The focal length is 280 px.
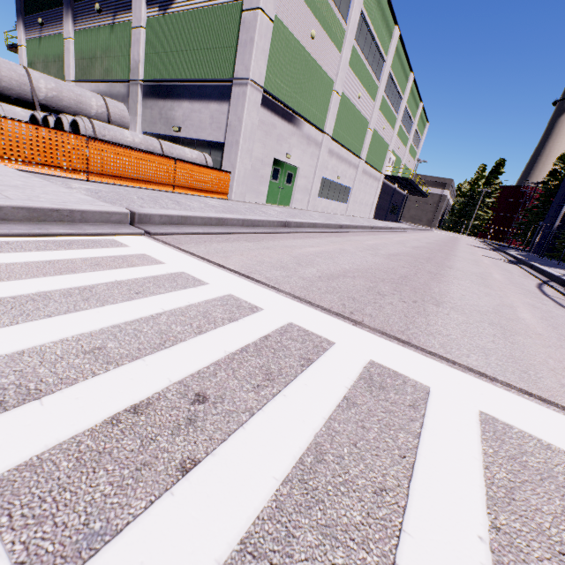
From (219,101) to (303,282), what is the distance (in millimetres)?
13400

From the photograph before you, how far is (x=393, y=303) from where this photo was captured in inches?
140

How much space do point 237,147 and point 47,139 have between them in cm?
724

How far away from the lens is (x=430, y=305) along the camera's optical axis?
12.4ft

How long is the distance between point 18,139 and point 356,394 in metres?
10.1

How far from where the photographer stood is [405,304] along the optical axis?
143 inches

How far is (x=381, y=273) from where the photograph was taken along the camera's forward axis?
518cm

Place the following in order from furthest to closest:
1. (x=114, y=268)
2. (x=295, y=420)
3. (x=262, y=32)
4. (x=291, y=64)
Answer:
(x=291, y=64) → (x=262, y=32) → (x=114, y=268) → (x=295, y=420)

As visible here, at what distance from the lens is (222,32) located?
12.7 metres

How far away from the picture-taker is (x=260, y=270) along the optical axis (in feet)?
12.2

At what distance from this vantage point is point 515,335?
11.0 ft

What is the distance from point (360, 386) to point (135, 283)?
2041 mm

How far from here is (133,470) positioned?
100 centimetres

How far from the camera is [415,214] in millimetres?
67125

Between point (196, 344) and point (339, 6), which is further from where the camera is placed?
point (339, 6)

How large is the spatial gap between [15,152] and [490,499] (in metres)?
10.8

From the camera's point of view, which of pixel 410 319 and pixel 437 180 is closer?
pixel 410 319

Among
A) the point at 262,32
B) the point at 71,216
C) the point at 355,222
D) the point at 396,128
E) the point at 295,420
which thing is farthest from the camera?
the point at 396,128

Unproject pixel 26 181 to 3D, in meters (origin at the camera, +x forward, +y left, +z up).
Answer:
(5.11, 4.63, 1.83)

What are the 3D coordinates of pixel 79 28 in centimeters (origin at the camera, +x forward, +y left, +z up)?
(1841, 1320, 1654)

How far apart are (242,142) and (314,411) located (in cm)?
1357

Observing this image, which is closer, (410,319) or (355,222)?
(410,319)

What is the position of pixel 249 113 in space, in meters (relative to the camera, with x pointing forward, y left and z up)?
(12.66, 1.48, 7.57)
